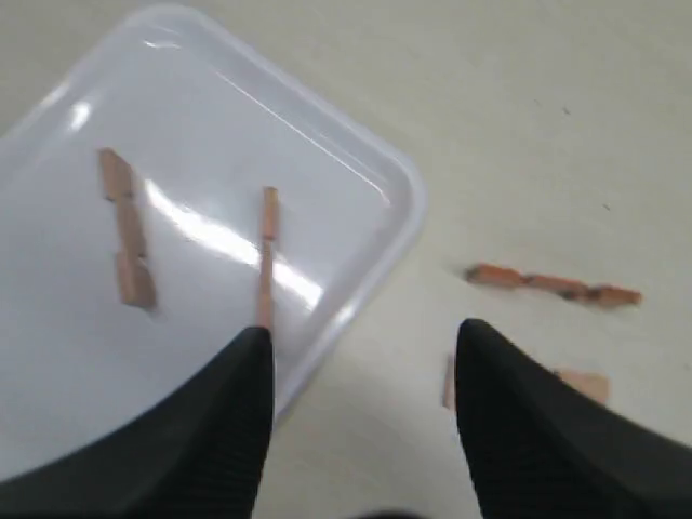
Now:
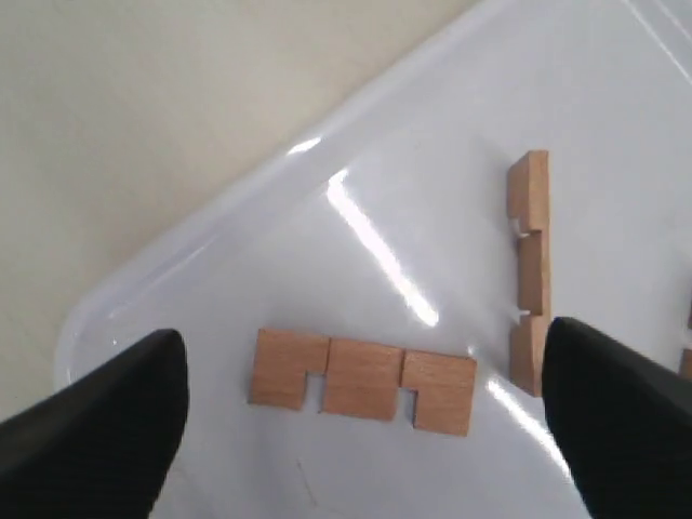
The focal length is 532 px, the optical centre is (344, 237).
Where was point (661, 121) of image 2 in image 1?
[223, 103]
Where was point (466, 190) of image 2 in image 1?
[93, 185]
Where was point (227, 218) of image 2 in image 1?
out of view
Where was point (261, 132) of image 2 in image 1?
out of view
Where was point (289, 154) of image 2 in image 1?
out of view
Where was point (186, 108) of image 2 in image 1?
out of view
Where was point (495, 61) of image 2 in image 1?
[95, 92]
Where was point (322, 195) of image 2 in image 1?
out of view
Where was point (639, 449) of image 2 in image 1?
on the gripper
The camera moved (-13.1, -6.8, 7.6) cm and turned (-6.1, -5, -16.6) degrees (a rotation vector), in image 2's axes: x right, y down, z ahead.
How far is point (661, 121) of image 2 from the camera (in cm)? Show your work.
Match in image 1: (223, 103)
Lens distortion: small
Without the rotation = (223, 103) rotated by (6.1, 5, 16.6) degrees = (319, 20)
Disparity in x = 319 - 661 = -342 px
Pixels from centre = 319 - 344 = -25 px
Depth = (focal length * move right - pixels from centre * move ahead) / disparity = (532 * (-13.1) - (-25) * 7.6) / (-342) = (-6969.2 - (-190)) / (-342) = -6779.2 / (-342) = 19.8 cm
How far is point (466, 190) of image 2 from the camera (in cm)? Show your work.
Match in image 1: (93, 185)
Lens distortion: small
Without the rotation = (93, 185) rotated by (6.1, 5, 16.6) degrees = (175, 68)
Disparity in x = 175 - 466 = -291 px
Pixels from centre = 175 - 344 = -169 px
Depth = (focal length * move right - pixels from centre * move ahead) / disparity = (532 * (-13.1) - (-169) * 7.6) / (-291) = (-6969.2 - (-1284.4)) / (-291) = -5684.8 / (-291) = 19.5 cm
